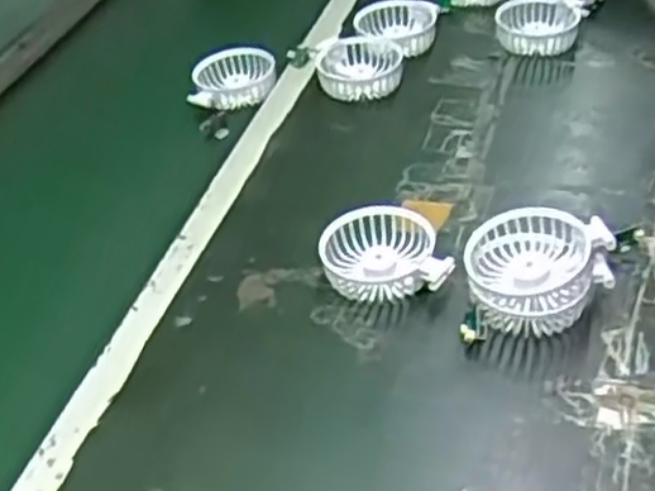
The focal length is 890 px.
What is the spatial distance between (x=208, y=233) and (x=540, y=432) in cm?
33.8

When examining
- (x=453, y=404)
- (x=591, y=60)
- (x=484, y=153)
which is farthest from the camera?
(x=591, y=60)

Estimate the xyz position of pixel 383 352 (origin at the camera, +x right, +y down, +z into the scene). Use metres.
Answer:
(0.041, 0.077, 0.645)

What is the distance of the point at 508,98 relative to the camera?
2.913ft

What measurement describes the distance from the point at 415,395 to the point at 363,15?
508 millimetres

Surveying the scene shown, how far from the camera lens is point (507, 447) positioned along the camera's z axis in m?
0.572

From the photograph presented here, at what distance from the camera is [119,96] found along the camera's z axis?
3.016 feet

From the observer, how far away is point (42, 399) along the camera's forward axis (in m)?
0.964

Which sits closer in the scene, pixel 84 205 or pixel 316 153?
pixel 316 153

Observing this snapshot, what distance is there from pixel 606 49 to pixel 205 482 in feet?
2.006

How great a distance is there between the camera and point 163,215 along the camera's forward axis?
3.199 feet

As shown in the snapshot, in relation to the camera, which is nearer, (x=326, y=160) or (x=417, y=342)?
(x=417, y=342)

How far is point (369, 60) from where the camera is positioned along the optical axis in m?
0.946

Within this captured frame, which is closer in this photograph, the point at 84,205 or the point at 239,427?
the point at 239,427

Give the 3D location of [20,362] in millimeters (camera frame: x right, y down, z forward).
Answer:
(-321, 123, 963)

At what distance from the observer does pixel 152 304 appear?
2.391ft

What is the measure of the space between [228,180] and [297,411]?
0.289 meters

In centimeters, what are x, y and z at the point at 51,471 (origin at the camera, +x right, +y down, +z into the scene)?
(-18.5, 15.2, 61.2)

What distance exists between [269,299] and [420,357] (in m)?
0.133

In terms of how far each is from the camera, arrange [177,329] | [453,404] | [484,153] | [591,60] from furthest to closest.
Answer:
[591,60]
[484,153]
[177,329]
[453,404]

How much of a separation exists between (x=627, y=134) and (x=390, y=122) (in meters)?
0.224

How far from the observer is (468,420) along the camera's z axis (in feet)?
1.938

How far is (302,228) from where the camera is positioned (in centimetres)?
75.2
